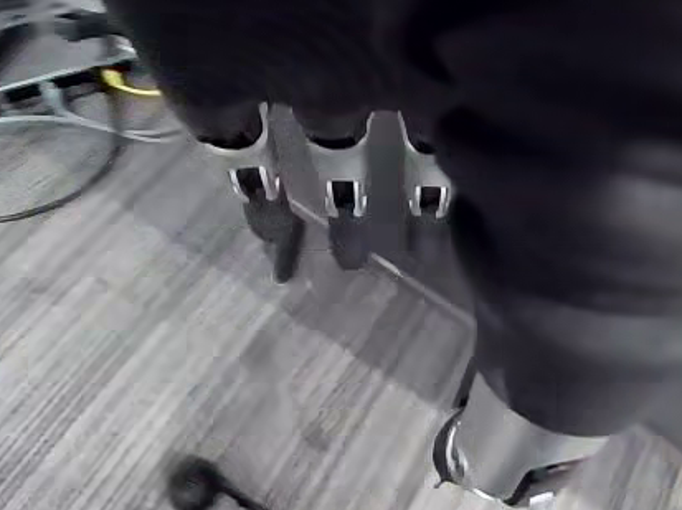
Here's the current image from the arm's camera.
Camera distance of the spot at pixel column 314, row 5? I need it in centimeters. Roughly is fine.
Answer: Close to 7 centimeters.
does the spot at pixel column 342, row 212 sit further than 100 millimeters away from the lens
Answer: Yes
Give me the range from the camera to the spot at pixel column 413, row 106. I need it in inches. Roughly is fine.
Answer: Looks like 3 inches.
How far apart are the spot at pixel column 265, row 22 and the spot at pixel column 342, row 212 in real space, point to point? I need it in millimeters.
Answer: My estimate is 104 millimeters.
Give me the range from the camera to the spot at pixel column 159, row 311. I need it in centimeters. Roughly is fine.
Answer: 71 centimeters from the camera.
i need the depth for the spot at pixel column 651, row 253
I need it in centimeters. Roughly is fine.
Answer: Estimated at 6 centimeters.
